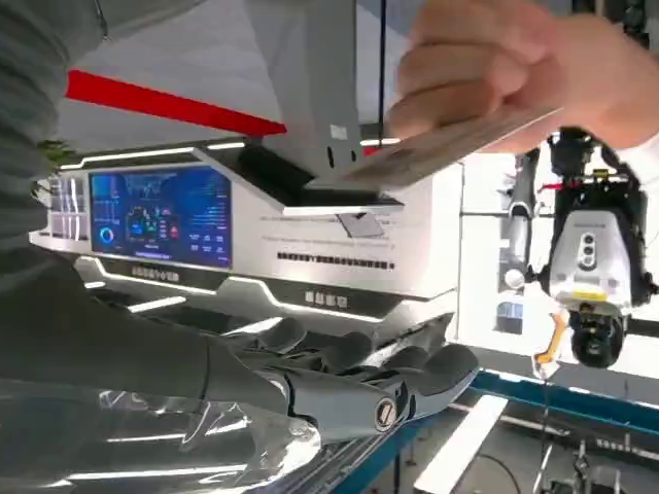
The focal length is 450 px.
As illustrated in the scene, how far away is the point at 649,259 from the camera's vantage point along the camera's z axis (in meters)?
1.594

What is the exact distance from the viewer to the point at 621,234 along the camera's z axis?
1.549 m

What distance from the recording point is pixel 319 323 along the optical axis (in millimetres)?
5739

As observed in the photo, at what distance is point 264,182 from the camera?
0.911m

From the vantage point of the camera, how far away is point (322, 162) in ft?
3.305

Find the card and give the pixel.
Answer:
[442, 147]

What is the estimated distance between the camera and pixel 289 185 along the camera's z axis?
3.038 feet

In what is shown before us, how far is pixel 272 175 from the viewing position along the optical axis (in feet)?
3.130
